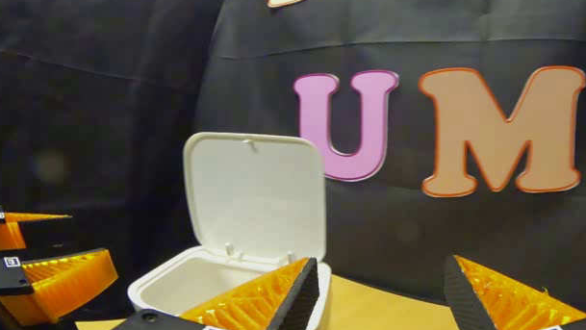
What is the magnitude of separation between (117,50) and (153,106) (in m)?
0.292

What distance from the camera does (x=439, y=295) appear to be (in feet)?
2.068

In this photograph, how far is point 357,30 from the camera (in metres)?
0.724

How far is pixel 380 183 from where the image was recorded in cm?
71.2

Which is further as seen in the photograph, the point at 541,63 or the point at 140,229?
the point at 140,229

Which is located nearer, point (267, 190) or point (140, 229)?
point (267, 190)

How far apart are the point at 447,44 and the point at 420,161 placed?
0.985 feet

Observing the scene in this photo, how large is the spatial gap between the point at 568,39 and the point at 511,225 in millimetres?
457

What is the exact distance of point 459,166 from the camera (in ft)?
1.918

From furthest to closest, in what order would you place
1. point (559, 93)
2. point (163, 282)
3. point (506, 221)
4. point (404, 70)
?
point (404, 70)
point (506, 221)
point (559, 93)
point (163, 282)

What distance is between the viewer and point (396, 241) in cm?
69.5

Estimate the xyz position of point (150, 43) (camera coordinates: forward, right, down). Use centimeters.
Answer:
(91.8, -50.4, -43.3)

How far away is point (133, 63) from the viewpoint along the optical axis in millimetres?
931

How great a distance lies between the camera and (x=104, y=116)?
0.956m

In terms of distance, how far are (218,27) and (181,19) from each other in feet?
0.503

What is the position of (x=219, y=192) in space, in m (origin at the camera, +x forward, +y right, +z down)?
(0.375, -0.089, 0.038)

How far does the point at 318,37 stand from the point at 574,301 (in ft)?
3.228

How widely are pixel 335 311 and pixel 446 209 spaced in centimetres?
36.4

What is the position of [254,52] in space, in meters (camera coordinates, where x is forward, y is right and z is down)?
(0.935, -0.135, -0.391)

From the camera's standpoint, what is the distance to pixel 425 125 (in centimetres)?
62.8

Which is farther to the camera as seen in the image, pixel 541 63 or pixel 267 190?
pixel 541 63

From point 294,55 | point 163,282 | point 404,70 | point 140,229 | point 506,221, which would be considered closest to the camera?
point 163,282

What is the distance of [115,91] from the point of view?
0.947m
